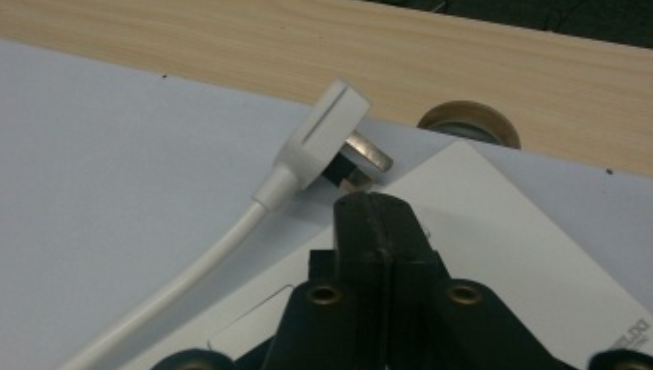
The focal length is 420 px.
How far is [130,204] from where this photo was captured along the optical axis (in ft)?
0.567

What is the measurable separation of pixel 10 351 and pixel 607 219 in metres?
0.221

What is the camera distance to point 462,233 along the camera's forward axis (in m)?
0.129

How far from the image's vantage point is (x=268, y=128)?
0.611 ft

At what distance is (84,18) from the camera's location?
0.267 m

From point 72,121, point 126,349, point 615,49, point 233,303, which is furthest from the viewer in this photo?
point 615,49

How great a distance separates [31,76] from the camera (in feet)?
0.703

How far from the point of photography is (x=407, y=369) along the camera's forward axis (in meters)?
0.075

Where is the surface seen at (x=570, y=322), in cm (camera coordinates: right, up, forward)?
(6.8, -3.8, 11.4)

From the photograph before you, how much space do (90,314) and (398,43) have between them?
0.648ft

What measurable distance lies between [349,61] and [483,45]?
0.241ft

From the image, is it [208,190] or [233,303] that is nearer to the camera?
[233,303]

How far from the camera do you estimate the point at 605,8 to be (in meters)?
1.069

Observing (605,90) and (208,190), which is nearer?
(208,190)

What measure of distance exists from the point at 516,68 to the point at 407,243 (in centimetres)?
18.1

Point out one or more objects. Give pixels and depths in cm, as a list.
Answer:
- white power strip [541,262]: 12.3 cm

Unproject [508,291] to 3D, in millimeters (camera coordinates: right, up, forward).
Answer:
(53, -31, 119)

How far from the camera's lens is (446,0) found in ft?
3.796
